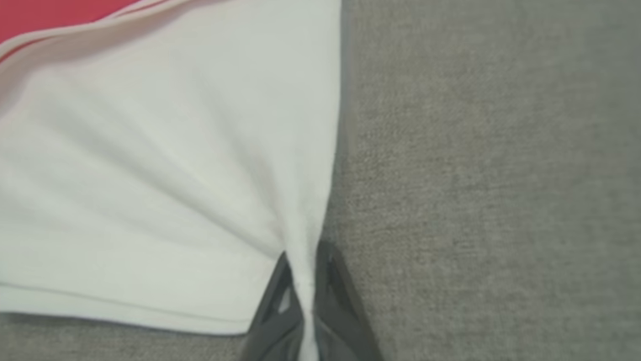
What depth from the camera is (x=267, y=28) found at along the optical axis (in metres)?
0.120

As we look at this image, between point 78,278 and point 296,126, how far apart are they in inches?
2.55

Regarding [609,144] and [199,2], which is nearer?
[609,144]

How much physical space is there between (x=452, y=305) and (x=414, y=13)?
7.9cm

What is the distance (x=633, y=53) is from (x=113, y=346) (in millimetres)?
139

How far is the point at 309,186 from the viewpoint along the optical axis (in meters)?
0.096

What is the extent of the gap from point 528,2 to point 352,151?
2.49 inches

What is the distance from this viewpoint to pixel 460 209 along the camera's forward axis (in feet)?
0.294

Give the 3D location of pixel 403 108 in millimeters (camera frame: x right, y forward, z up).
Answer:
(20, 103, 18)

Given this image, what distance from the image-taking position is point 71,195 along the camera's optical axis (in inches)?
4.19

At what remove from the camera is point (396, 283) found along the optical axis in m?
0.085

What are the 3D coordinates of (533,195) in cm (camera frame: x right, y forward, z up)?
(4.4, 8.8, -0.3)

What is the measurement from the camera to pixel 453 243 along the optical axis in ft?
0.284

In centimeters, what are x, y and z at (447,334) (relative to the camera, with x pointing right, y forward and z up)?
(2.4, 8.0, -2.9)

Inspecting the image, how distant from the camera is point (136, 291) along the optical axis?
0.094 meters

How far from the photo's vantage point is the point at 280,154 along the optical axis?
3.93 inches

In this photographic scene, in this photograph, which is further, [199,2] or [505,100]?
[199,2]

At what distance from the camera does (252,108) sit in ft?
0.354

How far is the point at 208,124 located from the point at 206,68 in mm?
19

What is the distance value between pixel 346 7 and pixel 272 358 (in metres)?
0.098

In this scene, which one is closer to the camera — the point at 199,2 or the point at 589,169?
the point at 589,169
